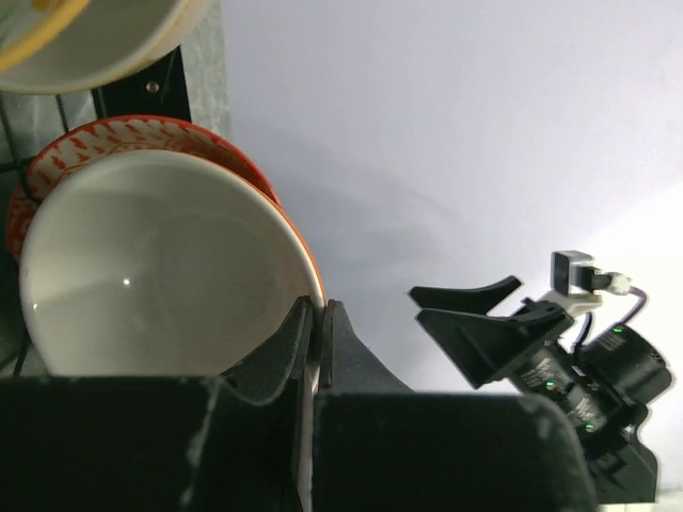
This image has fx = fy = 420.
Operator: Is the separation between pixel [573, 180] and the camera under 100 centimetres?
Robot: Yes
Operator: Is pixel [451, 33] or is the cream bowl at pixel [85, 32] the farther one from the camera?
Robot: Pixel [451, 33]
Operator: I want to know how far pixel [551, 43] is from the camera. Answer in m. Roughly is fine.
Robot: 0.59 metres
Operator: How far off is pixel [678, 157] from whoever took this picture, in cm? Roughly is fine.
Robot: 63 centimetres
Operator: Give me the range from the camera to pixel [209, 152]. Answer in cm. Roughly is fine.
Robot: 17 centimetres
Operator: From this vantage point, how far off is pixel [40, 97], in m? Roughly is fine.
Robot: 0.20 metres
